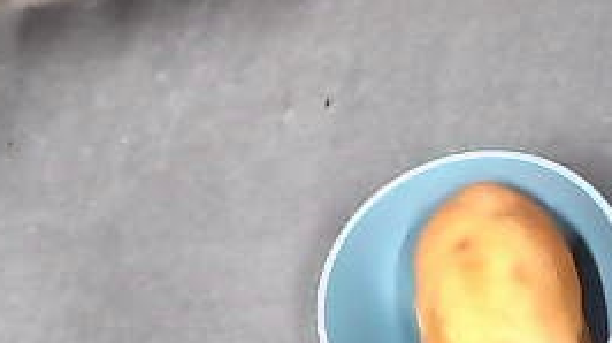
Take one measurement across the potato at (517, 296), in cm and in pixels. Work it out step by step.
True size ≈ 6.0 cm
Edge pixels: (418, 315), (578, 285)
Apparent size = √((578 - 418)² + (315 - 285)²) = 163 px
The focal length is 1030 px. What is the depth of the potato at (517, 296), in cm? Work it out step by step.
Distance from the camera = focal length × true size / apparent size = 1030 × 6.0 / 163 = 37.9 cm
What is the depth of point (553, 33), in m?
0.49
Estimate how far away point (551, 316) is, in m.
0.38
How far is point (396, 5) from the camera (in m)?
0.54
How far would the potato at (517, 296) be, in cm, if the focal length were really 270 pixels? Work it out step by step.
Distance from the camera = focal length × true size / apparent size = 270 × 6.0 / 163 = 9.9 cm
